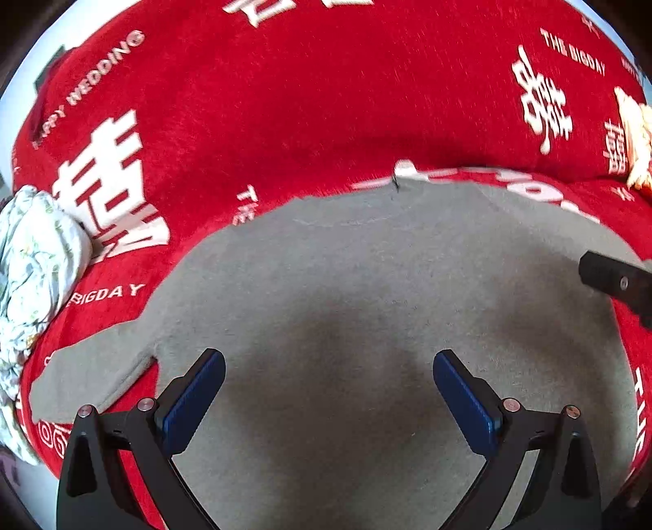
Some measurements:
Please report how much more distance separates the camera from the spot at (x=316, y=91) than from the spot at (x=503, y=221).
4.2 centimetres

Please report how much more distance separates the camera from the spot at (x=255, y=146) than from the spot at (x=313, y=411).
17.0 centimetres

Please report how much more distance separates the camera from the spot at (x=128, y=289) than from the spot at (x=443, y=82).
5.7 centimetres

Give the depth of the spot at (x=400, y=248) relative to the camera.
22.6 centimetres

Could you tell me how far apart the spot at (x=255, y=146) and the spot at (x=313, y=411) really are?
33.3 centimetres

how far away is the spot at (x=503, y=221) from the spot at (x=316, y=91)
28.3 centimetres

